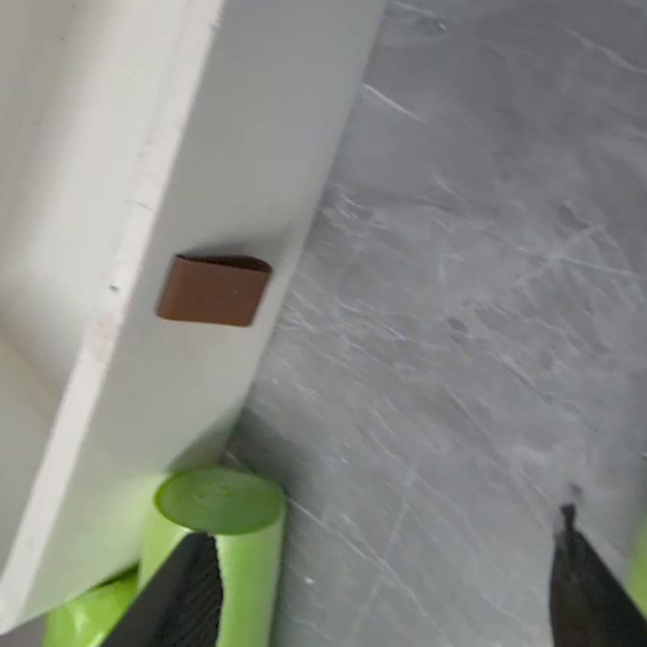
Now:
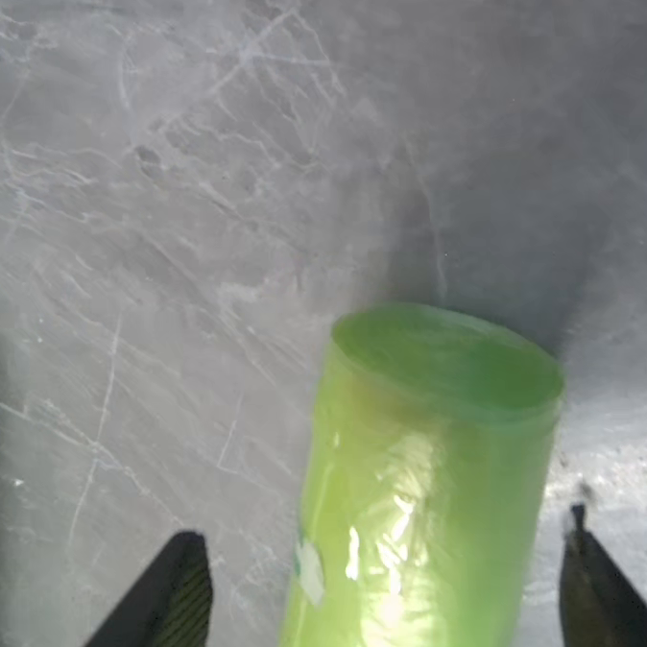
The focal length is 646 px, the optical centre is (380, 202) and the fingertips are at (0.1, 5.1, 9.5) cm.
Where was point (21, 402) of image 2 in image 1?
[321, 511]
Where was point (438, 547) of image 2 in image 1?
out of view
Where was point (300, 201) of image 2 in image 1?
[595, 385]
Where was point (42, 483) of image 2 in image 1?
[331, 586]
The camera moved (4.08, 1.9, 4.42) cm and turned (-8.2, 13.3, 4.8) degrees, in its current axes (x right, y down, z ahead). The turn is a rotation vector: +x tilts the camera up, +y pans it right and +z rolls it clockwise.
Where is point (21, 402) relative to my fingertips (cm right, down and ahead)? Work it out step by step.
In image 1: (321, 511)
Lens distortion: small
With the camera's turn undone = (321, 511) rotated by (8.2, -13.3, -4.8) degrees = (194, 424)
Parallax in x = 194 - 21 = 173 px
Pixels from centre = 194 - 380 = -186 px
Depth = (focal length × move right - pixels from centre × move ahead) / parallax = (646 × 4.08 - (-186) × 4.42) / 173 = (2635.68 - (-822.12)) / 173 = 3457.8 / 173 = 20.0 cm
Right of the camera ≈ -11.1 cm
Down from the camera ≈ 5.8 cm
Offset = (right, down, depth) - fingertips = (-11.1, 5.8, 20.0) - (0.1, 5.1, 9.5) = (-11.2, 0.7, 10.5) cm
Between the fingers? no
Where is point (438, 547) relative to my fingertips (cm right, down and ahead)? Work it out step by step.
In image 1: out of view, so can't triangulate
Depth ≈ 10.9 cm
Right of the camera ≈ 1.0 cm
Down from the camera ≈ 5.4 cm
Offset = (right, down, depth) - fingertips = (1.0, 5.4, 10.9) - (0.1, 5.1, 9.5) = (0.9, 0.3, 1.4) cm
Between the fingers? maybe
